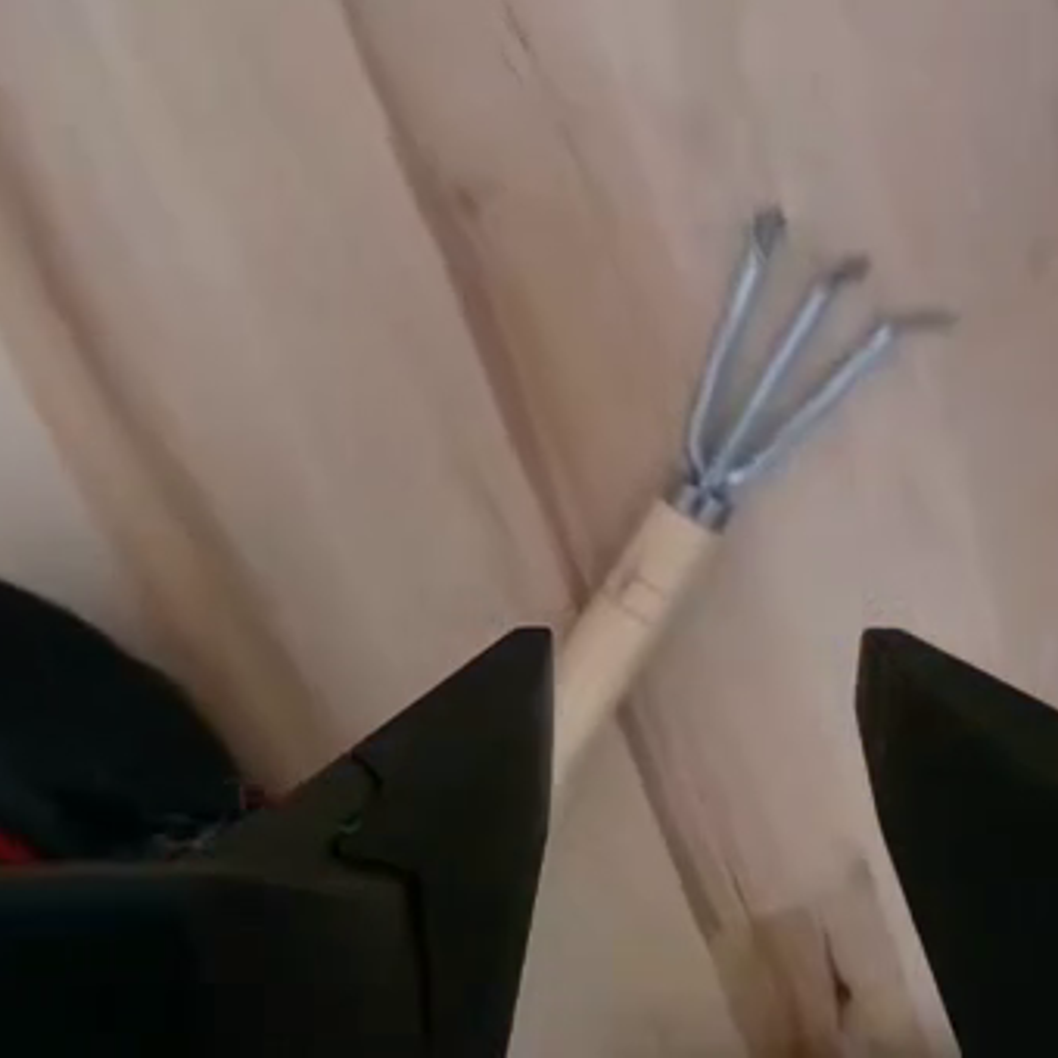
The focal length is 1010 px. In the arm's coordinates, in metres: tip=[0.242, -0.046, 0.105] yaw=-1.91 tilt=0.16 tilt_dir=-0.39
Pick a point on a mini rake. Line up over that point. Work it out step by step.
Mini rake: pixel (714, 471)
Where the gripper would land: (667, 502)
Error right in the picture ≈ 0.011 m
Error up in the picture ≈ 0.006 m
Picture right, in the arm's axes = (cos(yaw), sin(yaw)) = (cos(-1.91), sin(-1.91)) = (-0.333, -0.943)
Picture up, in the arm's axes = (-sin(yaw), cos(yaw)) = (0.943, -0.333)
Move = error right · picture right + error up · picture up = 0.011 · (-0.333, -0.943) + 0.006 · (0.943, -0.333) = (0.002, -0.012) m
Goal = tip + move = (0.242, -0.046) + (0.002, -0.012) = (0.244, -0.058) m
Length of the move = √(0.002² + (-0.012)²) = 0.012 m
Lined up before the move (within 0.02 m)? 0.012 < 0.02, so yes
